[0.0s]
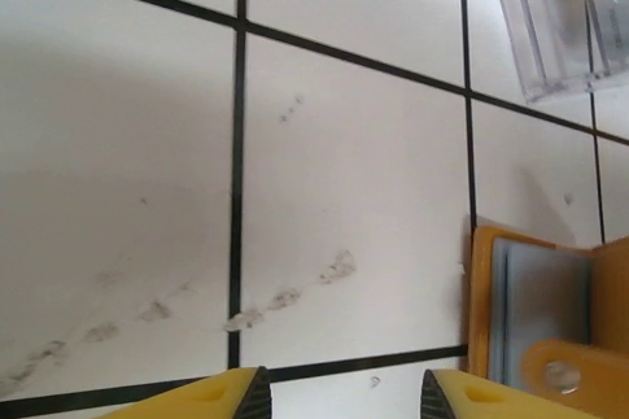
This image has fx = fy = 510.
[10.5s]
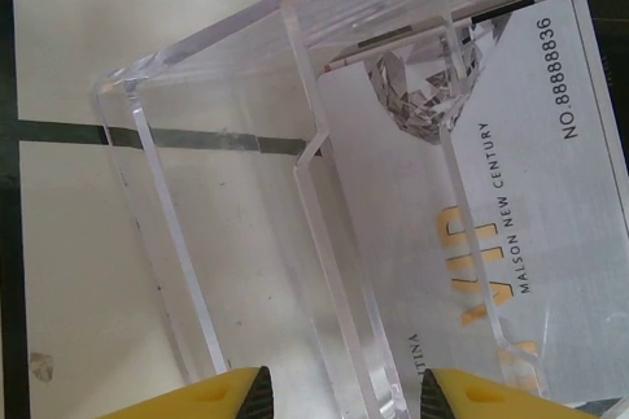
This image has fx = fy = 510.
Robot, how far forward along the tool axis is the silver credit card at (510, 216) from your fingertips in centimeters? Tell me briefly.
2.9 centimeters.
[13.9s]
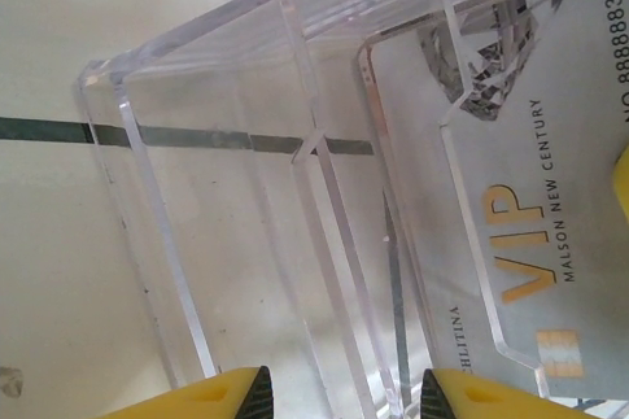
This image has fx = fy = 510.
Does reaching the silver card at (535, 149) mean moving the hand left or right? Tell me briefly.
Right, judging by the image.
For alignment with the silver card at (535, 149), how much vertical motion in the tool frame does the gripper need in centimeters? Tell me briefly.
Roughly 3.6 centimeters up.
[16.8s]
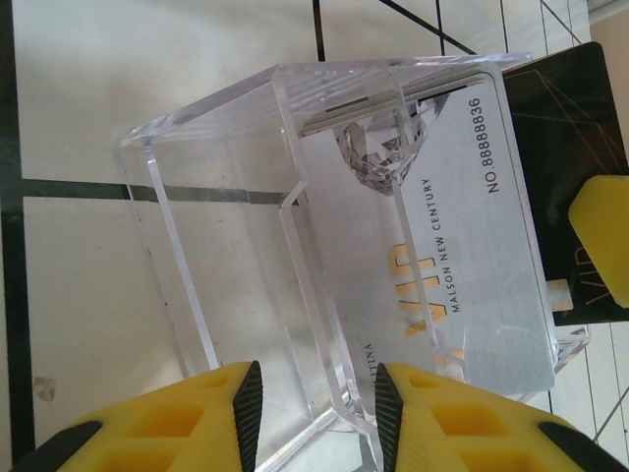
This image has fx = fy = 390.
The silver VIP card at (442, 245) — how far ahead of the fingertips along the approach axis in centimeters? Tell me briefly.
Still 2.9 centimeters.
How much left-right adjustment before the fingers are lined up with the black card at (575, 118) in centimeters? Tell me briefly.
Approximately 7.8 centimeters right.
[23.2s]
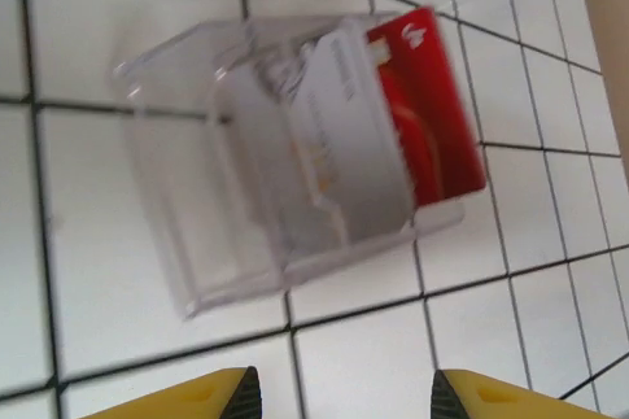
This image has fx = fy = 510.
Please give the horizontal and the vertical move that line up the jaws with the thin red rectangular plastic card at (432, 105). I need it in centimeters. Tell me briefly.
Roughly 4.0 centimeters right and 1.0 centimeters up.
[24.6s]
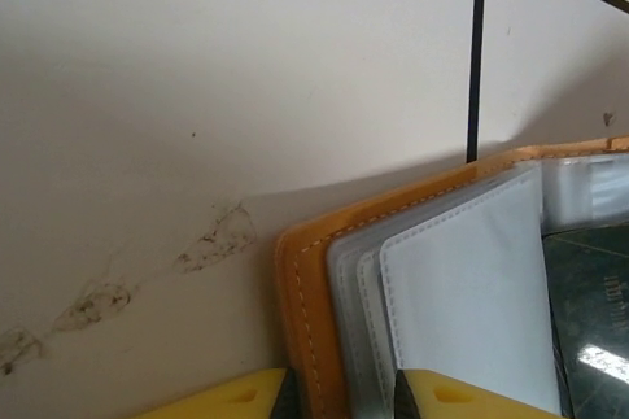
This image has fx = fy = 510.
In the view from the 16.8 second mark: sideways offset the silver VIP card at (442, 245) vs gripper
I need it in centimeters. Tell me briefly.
3.5 centimeters right, approximately.
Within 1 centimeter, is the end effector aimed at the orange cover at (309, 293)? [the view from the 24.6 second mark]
No.
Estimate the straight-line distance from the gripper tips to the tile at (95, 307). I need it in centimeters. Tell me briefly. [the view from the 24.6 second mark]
My estimate: 4.6 centimeters.
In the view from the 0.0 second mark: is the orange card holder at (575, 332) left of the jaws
No.
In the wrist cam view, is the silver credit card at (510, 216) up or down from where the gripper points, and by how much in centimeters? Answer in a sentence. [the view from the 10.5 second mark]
I'd say 2.1 centimeters up.
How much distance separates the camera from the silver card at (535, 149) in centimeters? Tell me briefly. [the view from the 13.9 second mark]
Estimated at 10.4 centimeters.
